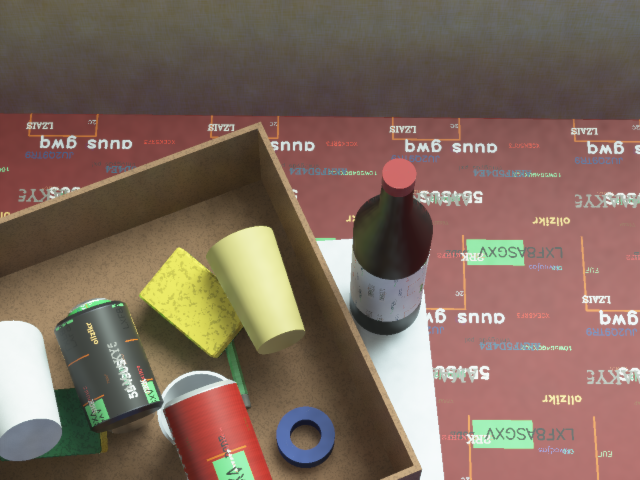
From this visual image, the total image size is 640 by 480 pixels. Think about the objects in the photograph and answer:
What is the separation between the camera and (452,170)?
5.431 ft

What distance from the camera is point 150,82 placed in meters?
1.880

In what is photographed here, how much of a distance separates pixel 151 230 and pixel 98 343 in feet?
0.801

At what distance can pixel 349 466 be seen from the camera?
4.962 feet

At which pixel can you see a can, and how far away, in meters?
(108, 366), 1.399 meters

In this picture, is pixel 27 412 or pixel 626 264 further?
pixel 626 264

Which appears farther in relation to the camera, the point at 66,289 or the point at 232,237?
the point at 66,289

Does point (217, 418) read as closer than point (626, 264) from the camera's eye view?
Yes

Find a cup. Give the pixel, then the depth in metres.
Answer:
[258,287], 1.472 metres

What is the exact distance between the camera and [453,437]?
1.529 metres

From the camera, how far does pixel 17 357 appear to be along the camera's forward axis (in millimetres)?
1405

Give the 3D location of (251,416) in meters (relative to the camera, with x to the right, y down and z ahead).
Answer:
(-0.070, 0.181, 1.534)

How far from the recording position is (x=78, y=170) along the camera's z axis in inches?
65.14

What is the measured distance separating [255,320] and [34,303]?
267mm

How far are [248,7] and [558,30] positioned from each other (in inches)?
14.41

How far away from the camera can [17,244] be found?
1.547m

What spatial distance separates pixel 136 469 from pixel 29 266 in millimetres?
256

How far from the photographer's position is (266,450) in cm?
151.9

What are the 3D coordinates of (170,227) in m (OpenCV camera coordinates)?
(-0.162, -0.014, 1.622)
